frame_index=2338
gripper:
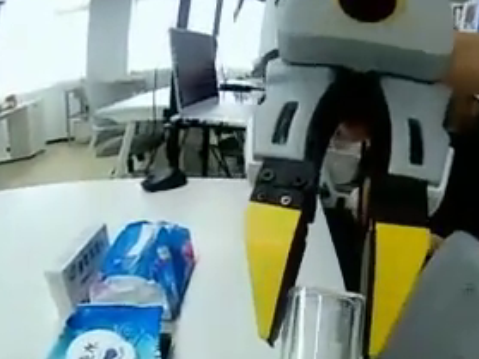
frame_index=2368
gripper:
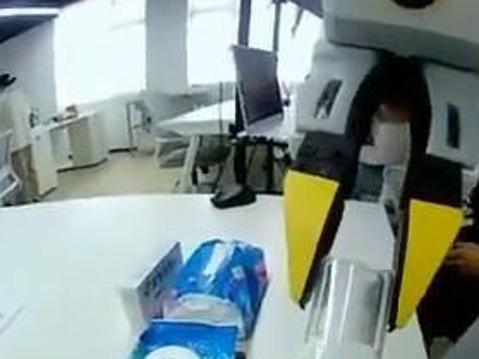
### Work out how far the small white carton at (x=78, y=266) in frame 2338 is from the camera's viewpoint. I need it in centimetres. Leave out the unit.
38.7

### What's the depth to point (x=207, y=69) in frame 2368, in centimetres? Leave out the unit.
450.2

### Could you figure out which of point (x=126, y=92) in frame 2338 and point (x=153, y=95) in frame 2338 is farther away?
point (x=126, y=92) in frame 2338

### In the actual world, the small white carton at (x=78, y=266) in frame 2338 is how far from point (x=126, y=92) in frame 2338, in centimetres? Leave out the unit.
423.0

